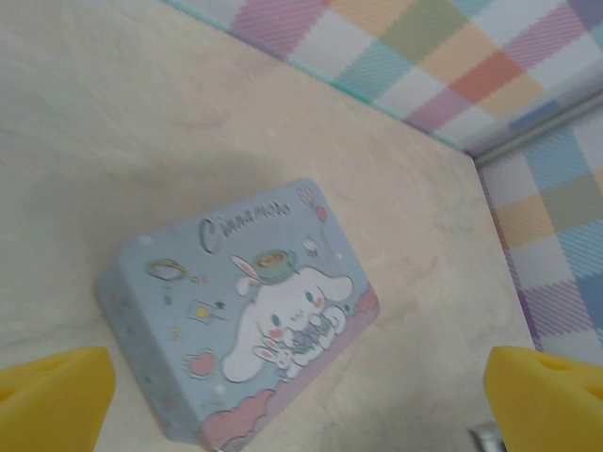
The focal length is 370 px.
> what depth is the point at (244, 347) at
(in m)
0.219 m.
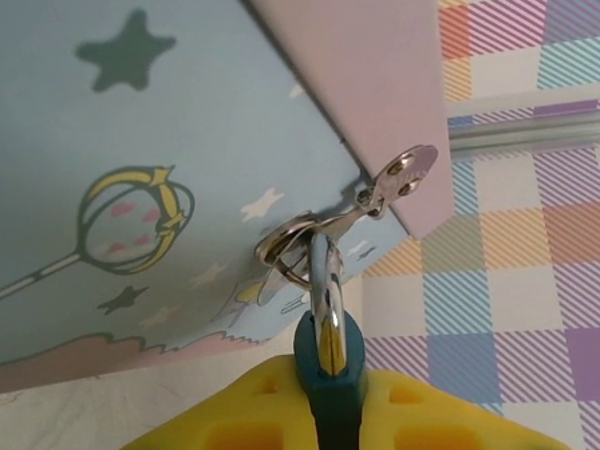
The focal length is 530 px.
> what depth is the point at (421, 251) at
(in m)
0.761 m.
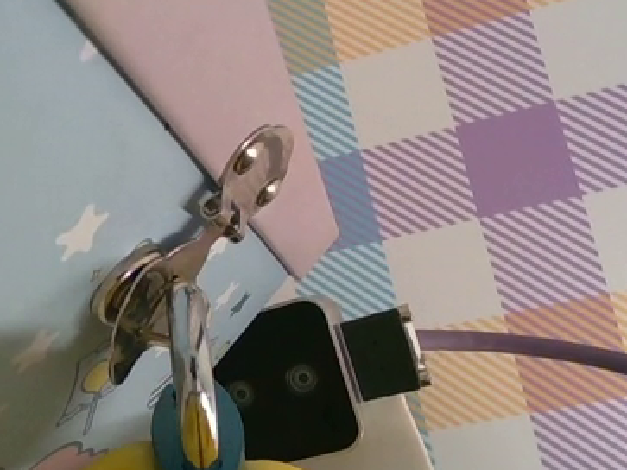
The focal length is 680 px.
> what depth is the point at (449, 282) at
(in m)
0.640 m.
